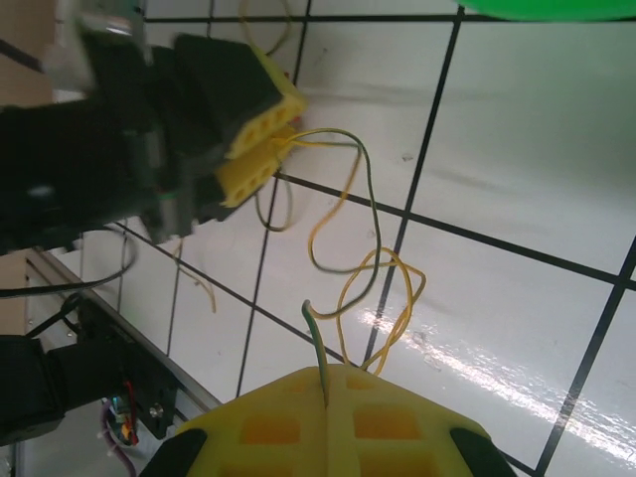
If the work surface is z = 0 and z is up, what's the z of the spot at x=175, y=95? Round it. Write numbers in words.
ten centimetres
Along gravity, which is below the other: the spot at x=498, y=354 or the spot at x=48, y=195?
the spot at x=498, y=354
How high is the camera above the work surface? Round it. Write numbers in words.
twenty centimetres
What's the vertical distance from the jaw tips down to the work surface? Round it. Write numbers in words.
thirteen centimetres
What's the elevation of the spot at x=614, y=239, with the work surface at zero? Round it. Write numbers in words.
zero centimetres
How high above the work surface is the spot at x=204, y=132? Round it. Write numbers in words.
ten centimetres
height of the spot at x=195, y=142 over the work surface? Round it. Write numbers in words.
ten centimetres
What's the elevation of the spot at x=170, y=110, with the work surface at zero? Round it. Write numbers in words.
eleven centimetres
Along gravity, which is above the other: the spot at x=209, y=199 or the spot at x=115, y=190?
the spot at x=115, y=190
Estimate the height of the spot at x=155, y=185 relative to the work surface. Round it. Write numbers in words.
eleven centimetres
